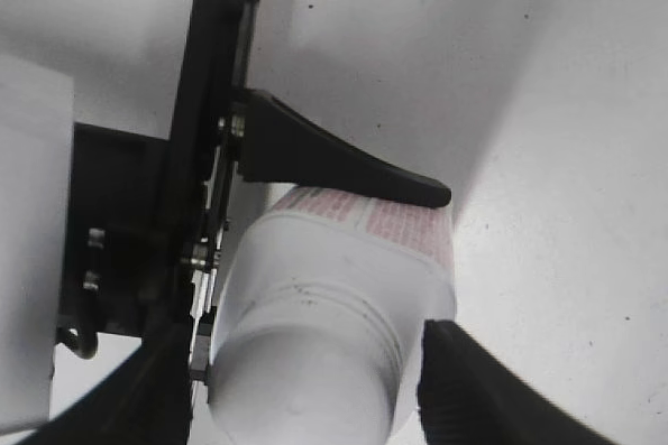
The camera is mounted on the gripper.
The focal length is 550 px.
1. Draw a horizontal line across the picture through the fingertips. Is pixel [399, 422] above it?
no
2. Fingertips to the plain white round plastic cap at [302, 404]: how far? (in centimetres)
1.1
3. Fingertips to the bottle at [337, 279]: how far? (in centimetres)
2.0
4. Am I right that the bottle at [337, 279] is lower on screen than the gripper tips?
no
